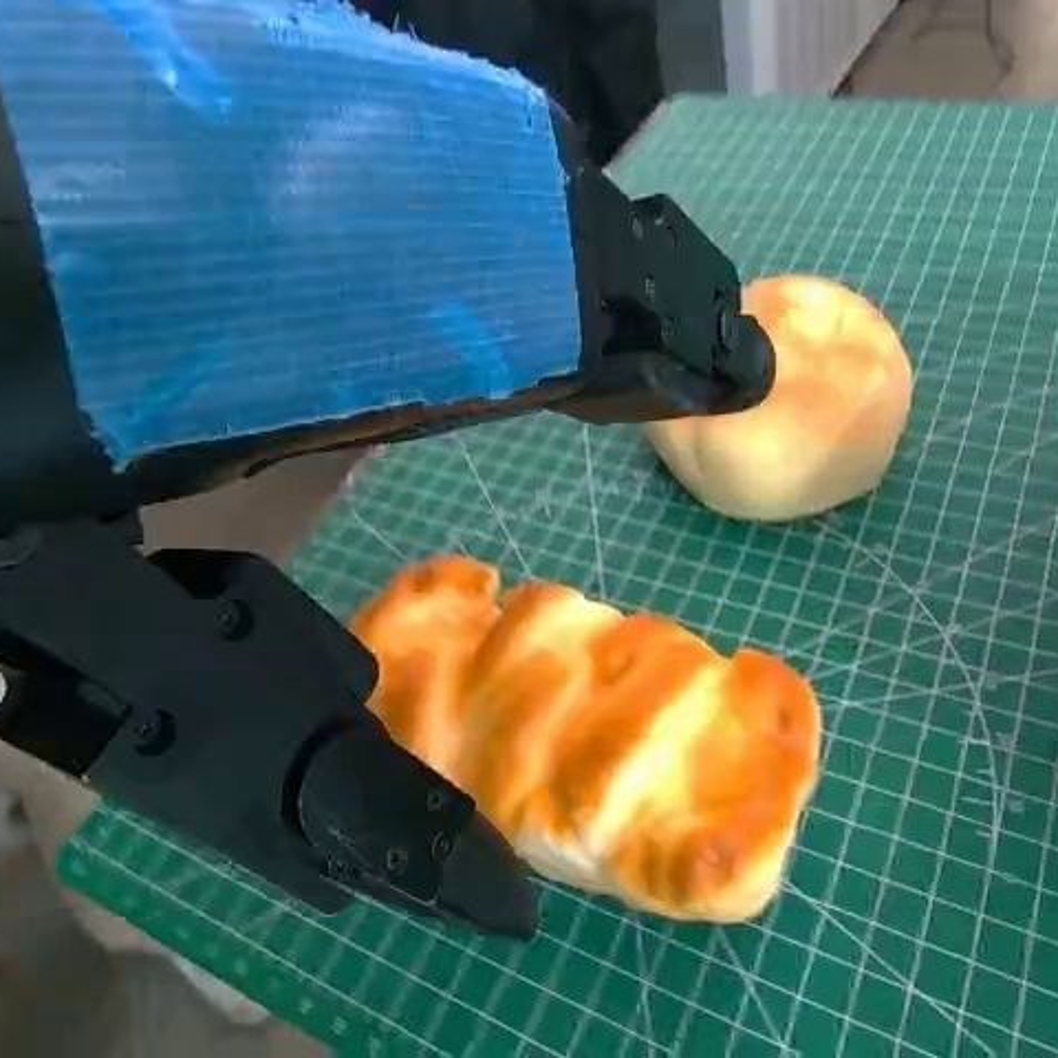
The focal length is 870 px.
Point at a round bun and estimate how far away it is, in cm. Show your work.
Position in the image: (801, 452)
Edges: (721, 513), (870, 302)
Span in pixels = √((870 - 721)² + (513 - 302)²) = 258 px
True span ≈ 7.2 cm
Depth = focal length × true span / span in pixels = 870 × 7.2 / 258 = 24.3 cm
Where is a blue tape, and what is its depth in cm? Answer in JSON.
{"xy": [239, 175], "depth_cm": 5.8}
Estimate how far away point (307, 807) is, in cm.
8.6
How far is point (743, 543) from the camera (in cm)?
24.7
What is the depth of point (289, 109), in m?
0.06
